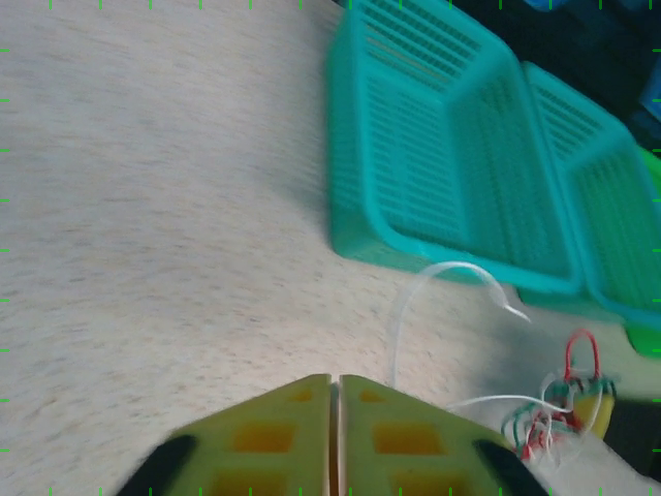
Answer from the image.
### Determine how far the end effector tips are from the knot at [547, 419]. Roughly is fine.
approx. 32 cm

